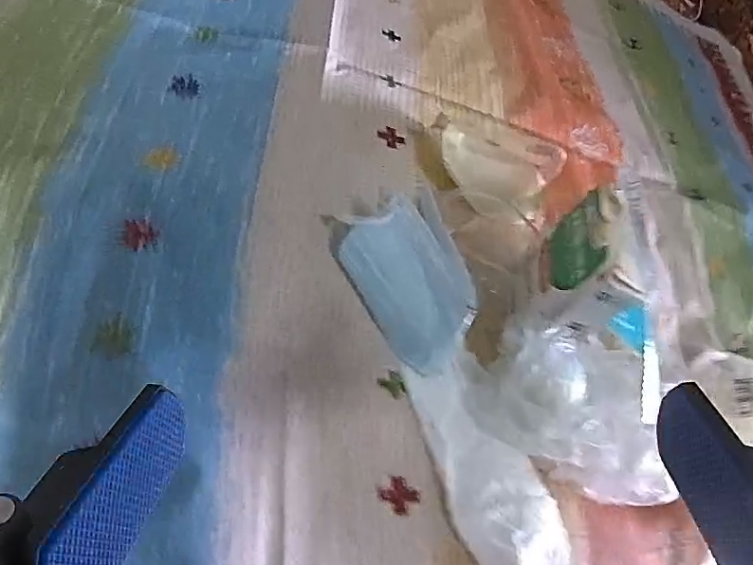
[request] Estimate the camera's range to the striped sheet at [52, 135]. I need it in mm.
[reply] 280mm
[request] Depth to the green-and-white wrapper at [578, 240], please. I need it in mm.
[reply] 312mm
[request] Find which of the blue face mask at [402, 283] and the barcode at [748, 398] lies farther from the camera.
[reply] the barcode
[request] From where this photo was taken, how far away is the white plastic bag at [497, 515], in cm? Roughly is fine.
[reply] 26cm
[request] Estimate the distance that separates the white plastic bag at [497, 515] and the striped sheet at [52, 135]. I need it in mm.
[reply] 312mm
